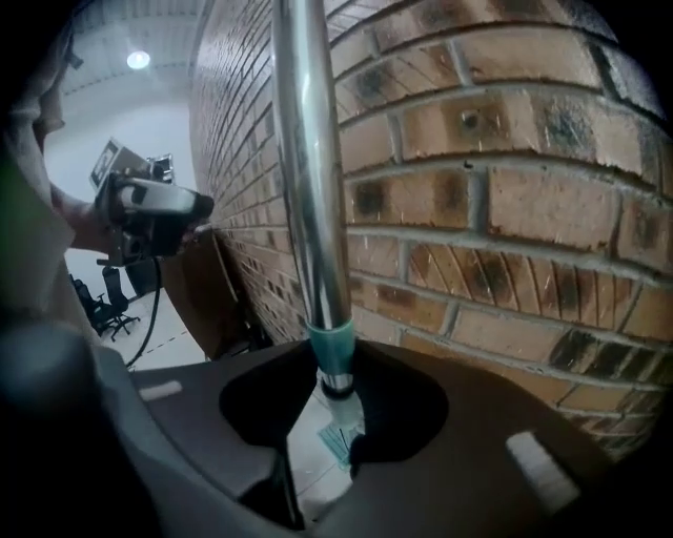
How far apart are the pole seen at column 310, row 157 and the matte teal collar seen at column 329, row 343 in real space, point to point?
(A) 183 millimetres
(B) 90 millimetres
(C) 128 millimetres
(B)

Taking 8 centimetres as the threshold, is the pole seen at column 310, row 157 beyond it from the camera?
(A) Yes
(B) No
(B)

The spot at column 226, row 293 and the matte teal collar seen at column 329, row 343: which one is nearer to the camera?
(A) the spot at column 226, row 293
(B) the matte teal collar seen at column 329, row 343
(B)

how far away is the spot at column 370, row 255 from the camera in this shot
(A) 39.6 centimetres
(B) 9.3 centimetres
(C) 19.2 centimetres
(C)

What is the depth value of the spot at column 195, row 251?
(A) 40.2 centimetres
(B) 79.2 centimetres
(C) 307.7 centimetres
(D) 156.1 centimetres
(B)

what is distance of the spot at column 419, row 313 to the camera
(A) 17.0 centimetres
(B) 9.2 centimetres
(A)

